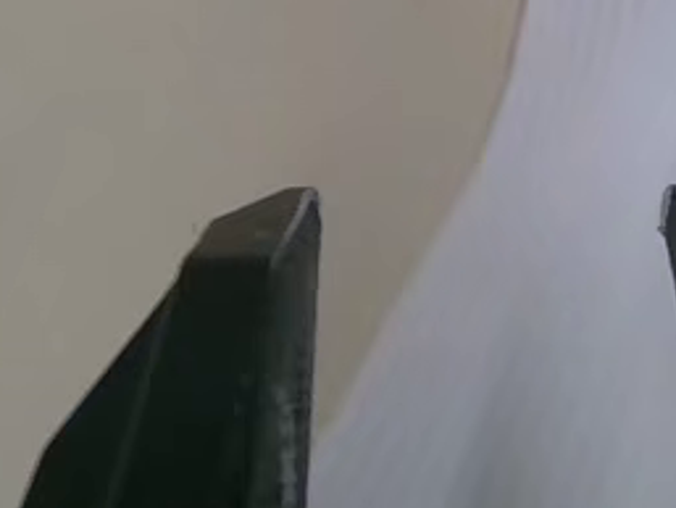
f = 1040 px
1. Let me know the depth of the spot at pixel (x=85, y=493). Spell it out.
six centimetres
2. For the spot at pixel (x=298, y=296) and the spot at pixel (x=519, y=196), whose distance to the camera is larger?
the spot at pixel (x=519, y=196)
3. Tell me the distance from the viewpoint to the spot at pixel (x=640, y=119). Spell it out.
nineteen centimetres
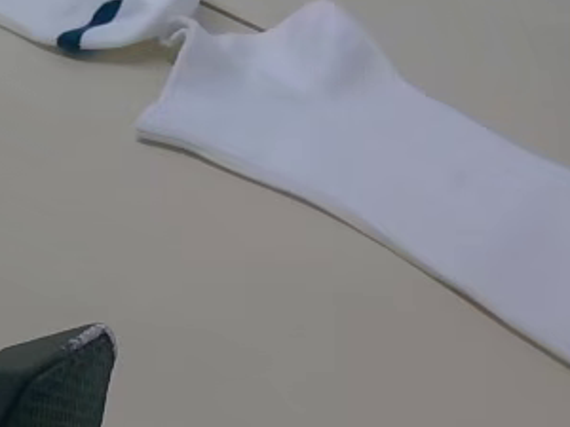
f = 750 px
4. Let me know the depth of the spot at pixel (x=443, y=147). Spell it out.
twenty-five centimetres
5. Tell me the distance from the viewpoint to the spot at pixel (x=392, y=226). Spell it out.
twenty-one centimetres
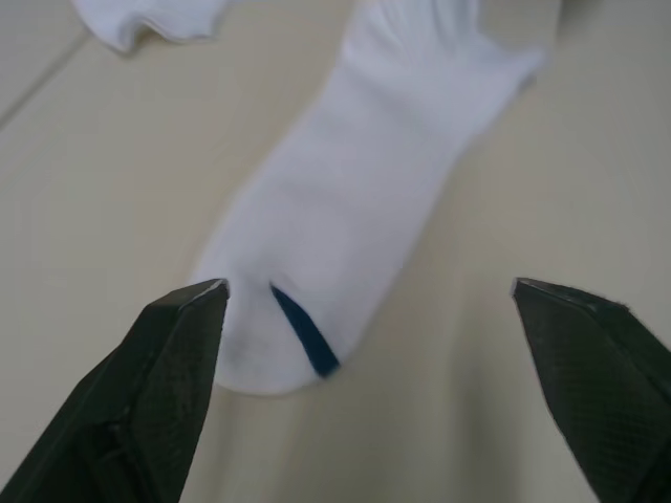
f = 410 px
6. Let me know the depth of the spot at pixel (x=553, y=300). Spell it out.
eight centimetres
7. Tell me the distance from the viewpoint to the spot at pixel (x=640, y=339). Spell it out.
seven centimetres
